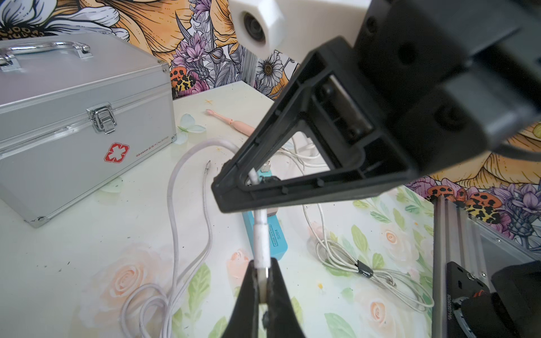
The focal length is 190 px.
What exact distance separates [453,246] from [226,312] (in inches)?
20.11

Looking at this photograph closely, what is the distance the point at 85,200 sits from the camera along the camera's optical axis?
306mm

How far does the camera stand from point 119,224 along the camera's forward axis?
0.966 feet

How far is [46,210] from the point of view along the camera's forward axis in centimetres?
26.4

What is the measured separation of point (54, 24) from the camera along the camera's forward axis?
1.034 feet

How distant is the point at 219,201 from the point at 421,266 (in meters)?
0.469

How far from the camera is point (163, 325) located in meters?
0.232

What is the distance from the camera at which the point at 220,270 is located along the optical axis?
0.938 feet

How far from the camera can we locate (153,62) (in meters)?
0.317

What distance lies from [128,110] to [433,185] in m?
0.756

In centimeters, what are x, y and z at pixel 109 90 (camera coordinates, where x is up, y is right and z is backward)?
(9.6, -21.7, -26.6)

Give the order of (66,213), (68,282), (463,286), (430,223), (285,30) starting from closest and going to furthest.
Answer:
(285,30) → (68,282) → (66,213) → (463,286) → (430,223)

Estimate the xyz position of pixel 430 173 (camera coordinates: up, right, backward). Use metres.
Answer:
(-0.003, 0.059, -0.068)

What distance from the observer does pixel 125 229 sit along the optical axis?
0.292 m

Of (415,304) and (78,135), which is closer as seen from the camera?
(78,135)

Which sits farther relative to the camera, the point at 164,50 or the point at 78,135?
the point at 164,50

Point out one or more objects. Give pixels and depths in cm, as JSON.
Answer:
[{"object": "silver case", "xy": [72, 117], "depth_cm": 24.2}, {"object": "pink toothbrush", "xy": [231, 121], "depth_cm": 51.8}]

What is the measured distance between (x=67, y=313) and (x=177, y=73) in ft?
1.681
